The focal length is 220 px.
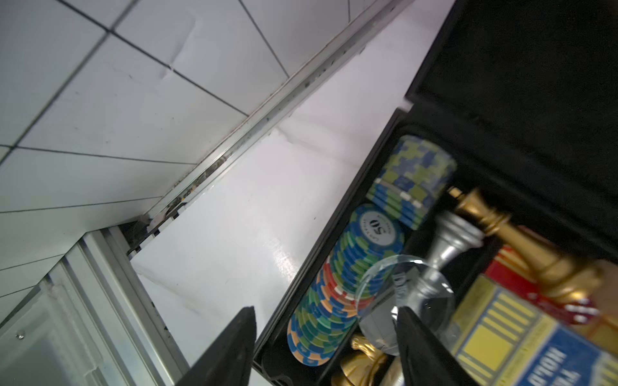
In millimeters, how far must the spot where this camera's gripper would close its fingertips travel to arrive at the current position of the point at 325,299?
63

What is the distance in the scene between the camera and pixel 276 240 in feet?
0.63

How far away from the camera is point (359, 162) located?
0.595 feet

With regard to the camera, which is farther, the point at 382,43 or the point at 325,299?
the point at 382,43

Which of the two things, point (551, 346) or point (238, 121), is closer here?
point (551, 346)

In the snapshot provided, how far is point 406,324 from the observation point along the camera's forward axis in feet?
0.24

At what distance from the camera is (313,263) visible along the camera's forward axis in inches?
6.69

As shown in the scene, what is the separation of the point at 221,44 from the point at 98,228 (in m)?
0.21

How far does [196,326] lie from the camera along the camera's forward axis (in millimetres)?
204

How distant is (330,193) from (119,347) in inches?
9.71

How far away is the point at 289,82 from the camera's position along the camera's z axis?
0.19m

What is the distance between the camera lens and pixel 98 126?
0.436 feet

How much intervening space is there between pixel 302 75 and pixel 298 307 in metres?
0.18

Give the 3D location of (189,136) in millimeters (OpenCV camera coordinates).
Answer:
(-107, -45, 185)

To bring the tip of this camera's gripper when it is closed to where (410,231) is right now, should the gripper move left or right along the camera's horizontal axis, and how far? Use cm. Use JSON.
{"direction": "right", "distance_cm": 6.8}

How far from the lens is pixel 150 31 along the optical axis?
11.1 centimetres

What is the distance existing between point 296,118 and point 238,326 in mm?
155

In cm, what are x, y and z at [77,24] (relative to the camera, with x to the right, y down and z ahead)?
(-10.2, -6.7, 9.3)

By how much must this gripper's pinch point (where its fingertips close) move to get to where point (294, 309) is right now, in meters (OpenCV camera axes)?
(-0.016, 0.037, 0.076)

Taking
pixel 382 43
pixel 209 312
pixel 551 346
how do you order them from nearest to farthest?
pixel 551 346 < pixel 382 43 < pixel 209 312

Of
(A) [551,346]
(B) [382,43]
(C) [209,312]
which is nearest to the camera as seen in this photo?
(A) [551,346]

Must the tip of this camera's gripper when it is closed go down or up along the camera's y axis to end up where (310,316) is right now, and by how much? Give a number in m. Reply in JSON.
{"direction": "down", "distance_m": 0.034}

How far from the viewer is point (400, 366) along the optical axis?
6.1cm

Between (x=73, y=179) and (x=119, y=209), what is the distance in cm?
6.8

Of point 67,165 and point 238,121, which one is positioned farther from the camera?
point 238,121

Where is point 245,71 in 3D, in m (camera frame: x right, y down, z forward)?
(-0.054, -0.089, 0.170)

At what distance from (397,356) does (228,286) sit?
0.574ft
